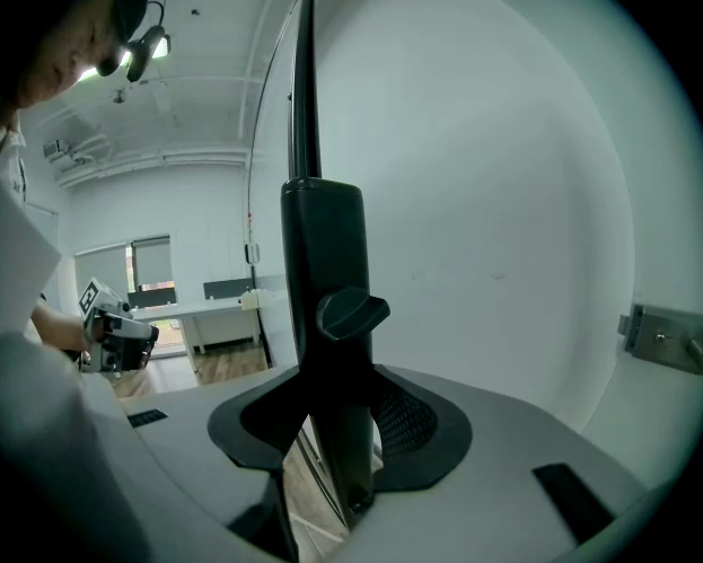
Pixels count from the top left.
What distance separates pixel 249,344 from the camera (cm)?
218.8 cm
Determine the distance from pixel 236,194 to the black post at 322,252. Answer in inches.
110.5 in
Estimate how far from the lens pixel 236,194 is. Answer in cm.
200.1 cm
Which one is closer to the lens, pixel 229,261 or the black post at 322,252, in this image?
the black post at 322,252
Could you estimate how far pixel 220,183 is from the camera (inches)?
73.7 in
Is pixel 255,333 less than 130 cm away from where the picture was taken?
no
